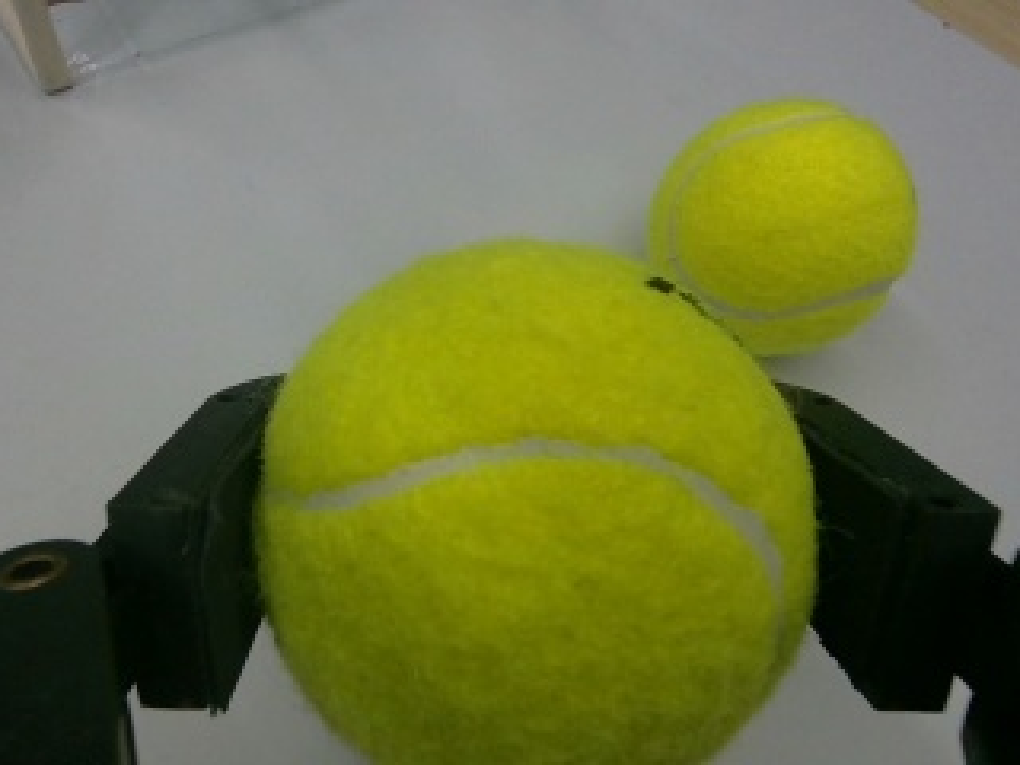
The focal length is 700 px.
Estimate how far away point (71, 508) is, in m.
0.170
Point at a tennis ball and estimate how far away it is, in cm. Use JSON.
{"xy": [537, 527], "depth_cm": 6.0}
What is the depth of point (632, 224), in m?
0.228
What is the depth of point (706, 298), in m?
0.176
